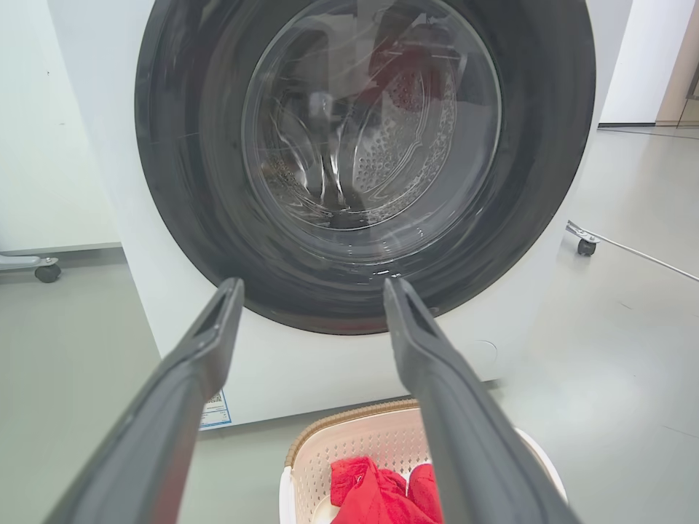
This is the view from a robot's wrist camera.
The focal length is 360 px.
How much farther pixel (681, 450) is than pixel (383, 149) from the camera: 11.9 cm.
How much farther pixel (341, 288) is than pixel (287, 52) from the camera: 11.3 cm.
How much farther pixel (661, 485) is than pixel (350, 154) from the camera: 7.1 cm.
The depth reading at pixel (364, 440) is 47.0 cm.
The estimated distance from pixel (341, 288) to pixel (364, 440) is 21.0 cm.
